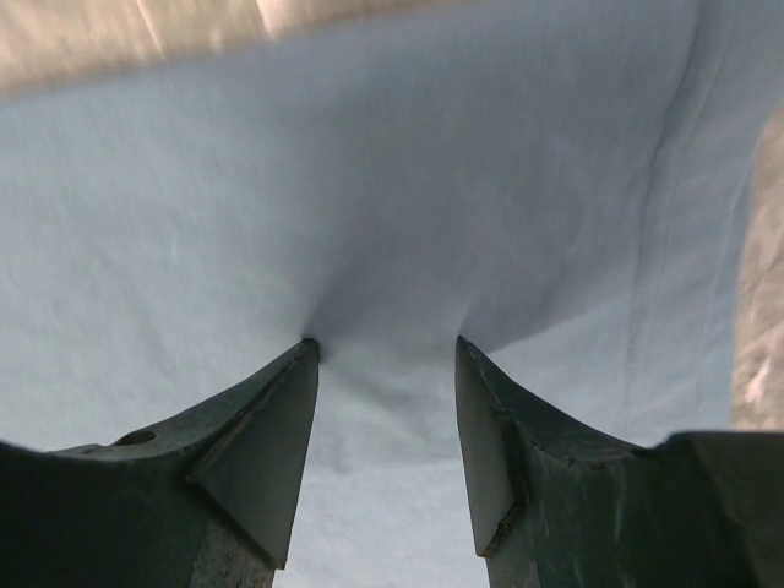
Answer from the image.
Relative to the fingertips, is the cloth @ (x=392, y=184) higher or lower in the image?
Higher.
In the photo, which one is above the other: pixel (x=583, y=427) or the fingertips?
The fingertips.
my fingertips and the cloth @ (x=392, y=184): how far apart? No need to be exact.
2 inches.
